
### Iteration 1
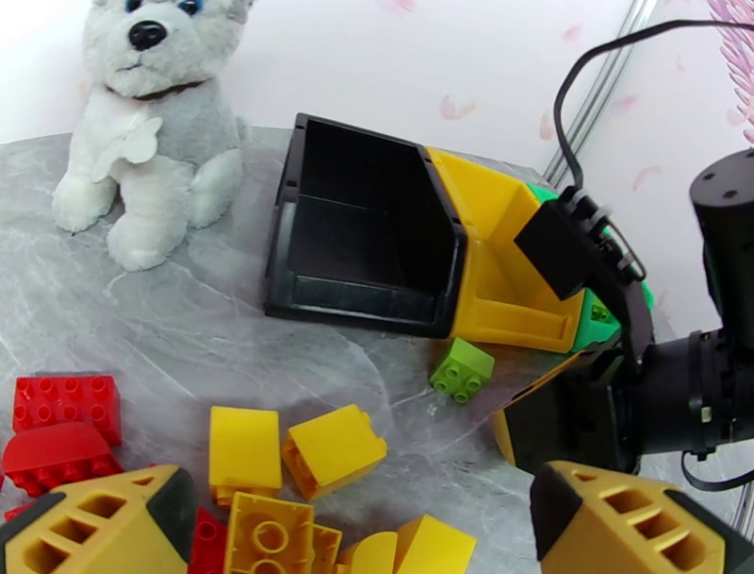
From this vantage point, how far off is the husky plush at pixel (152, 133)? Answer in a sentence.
The distance between the lens and the husky plush at pixel (152, 133) is 18.2 centimeters.

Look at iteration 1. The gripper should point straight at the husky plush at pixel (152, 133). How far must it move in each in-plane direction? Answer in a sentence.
To line the gripper up with the husky plush at pixel (152, 133), it should move 12.1 centimeters left and 8.1 centimeters up.


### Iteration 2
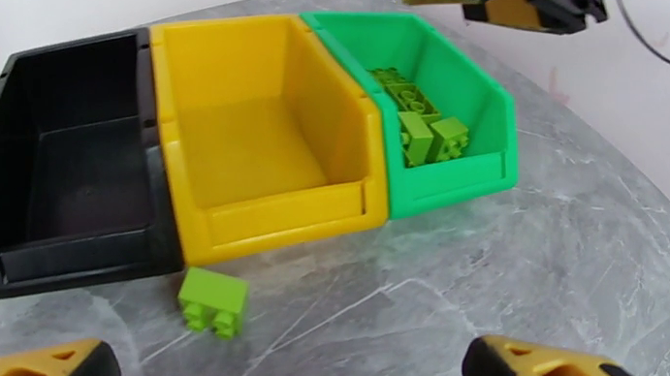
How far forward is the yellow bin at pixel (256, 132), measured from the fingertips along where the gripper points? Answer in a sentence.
The axial distance from the jaws to the yellow bin at pixel (256, 132) is 24.1 centimeters.

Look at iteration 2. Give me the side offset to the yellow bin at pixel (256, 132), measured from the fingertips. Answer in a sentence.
The left-right offset of the yellow bin at pixel (256, 132) with respect to the end effector is 3.0 centimeters left.

